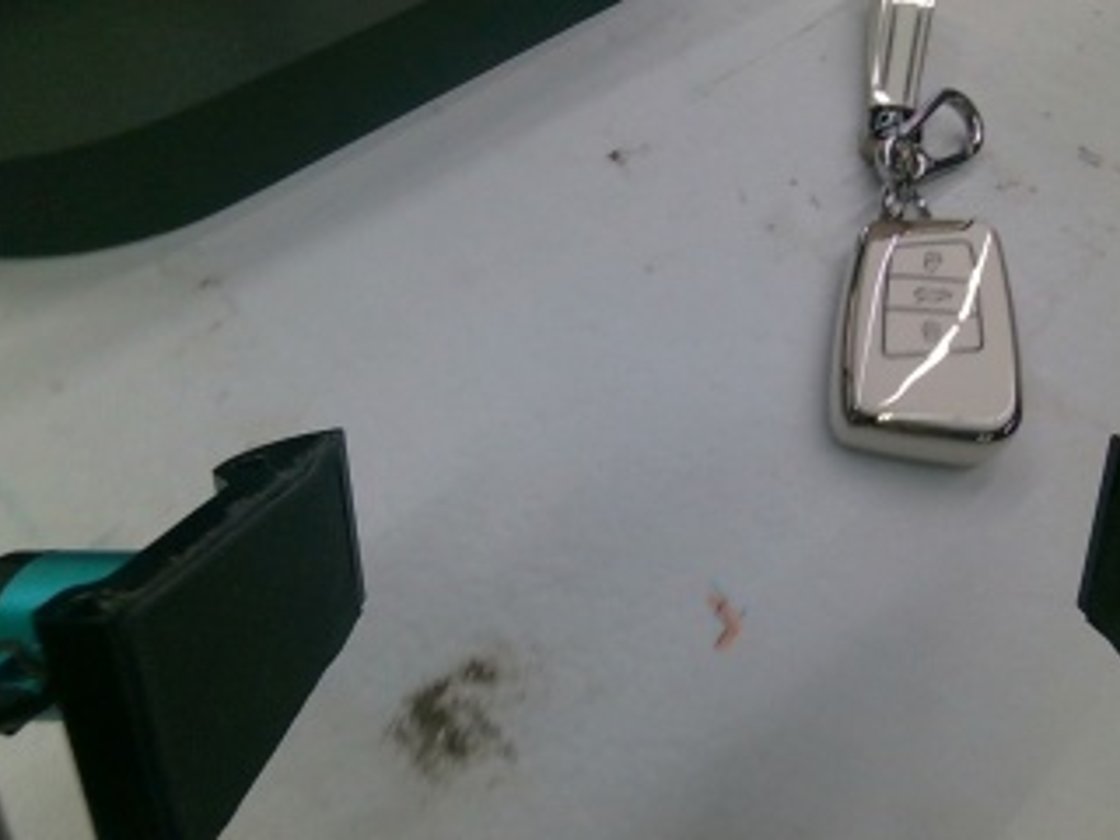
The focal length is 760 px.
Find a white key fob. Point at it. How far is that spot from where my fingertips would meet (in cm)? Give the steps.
Where the fingertips would meet: at (709, 470), depth ≈ 11.4 cm
White key fob: at (925, 390), depth ≈ 16.8 cm
Forward = object depth - fingertip depth = 16.8 - 11.4 = 5.4 cm
Right of the fingertips ≈ 5.2 cm
Down from the fingertips ≈ -1.4 cm
Total distance = √(forward² + right² + down²) = √(5.4² + 5.2² + (-1.4)²) = 7.6 cm
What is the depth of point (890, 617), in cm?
15.8
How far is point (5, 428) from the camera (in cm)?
17.0
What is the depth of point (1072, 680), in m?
0.15
